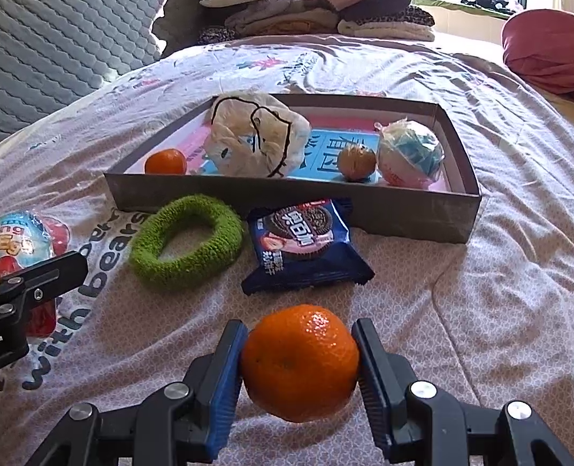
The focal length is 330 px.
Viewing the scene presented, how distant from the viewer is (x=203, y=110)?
409 mm

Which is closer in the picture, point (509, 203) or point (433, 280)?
point (433, 280)

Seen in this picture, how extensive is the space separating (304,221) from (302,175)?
0.098 m

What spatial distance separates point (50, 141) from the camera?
0.430 meters

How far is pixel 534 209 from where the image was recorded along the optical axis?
22.4cm

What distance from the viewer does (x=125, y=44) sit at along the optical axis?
88.1 cm

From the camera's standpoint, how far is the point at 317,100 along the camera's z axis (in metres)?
0.394

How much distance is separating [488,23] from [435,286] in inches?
117.97

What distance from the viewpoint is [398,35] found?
3.389ft

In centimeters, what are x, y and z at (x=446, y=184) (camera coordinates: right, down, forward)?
(13.4, -4.2, 25.1)

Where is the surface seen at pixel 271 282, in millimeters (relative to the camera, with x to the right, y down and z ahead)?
(-8, 26, 169)

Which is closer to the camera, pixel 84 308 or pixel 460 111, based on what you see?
pixel 84 308

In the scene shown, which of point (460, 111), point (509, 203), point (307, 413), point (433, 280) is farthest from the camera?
point (460, 111)

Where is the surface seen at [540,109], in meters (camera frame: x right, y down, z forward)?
(0.417, -0.212, 0.398)

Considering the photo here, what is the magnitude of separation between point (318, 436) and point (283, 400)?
52 mm

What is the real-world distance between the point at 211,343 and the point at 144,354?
0.123 ft

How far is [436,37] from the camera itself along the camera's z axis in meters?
1.121

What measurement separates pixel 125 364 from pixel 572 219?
331 millimetres

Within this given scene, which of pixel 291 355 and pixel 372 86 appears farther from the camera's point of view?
pixel 372 86

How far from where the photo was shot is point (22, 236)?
0.128 meters

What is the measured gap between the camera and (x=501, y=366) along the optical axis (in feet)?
0.418

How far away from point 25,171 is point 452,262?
0.525 meters

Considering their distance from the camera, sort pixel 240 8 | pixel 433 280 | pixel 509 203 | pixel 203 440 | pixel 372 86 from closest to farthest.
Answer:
pixel 203 440 < pixel 433 280 < pixel 509 203 < pixel 372 86 < pixel 240 8
